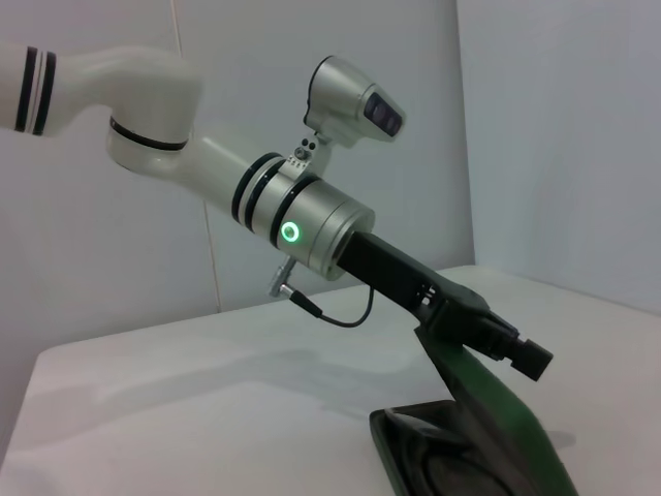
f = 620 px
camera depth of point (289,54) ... 78.3 cm
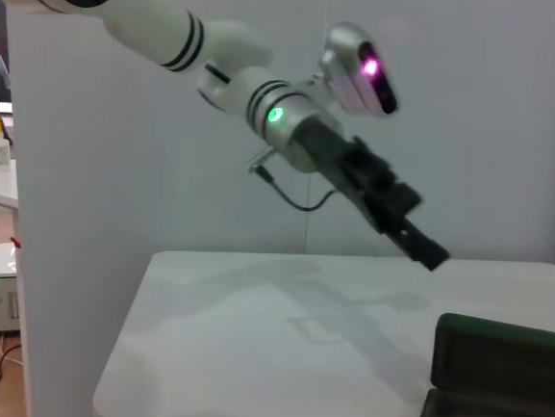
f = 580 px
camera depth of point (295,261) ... 80.8 cm
